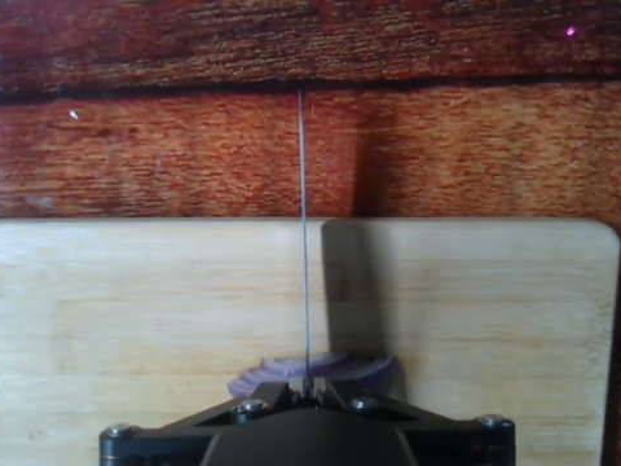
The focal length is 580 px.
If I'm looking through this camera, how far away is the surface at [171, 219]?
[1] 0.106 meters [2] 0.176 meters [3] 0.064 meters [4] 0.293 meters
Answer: 4
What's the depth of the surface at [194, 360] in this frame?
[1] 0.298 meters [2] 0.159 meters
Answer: 1
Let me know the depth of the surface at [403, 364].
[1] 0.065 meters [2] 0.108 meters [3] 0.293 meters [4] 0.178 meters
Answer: 3
